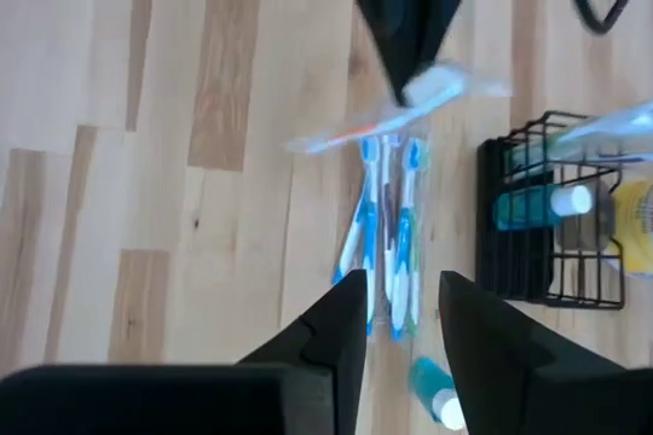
Prompt: If the small bottle at pixel (537,207) were exchanged with the blue toothbrushes at pixel (388,248), would the small bottle at pixel (537,207) have to travel rightward in the camera's view?
Response: No.

Prompt: If someone blew on the small bottle at pixel (537,207) from the side facing the middle of the photo, which way would it drift in the image, right or left?
Response: Right.

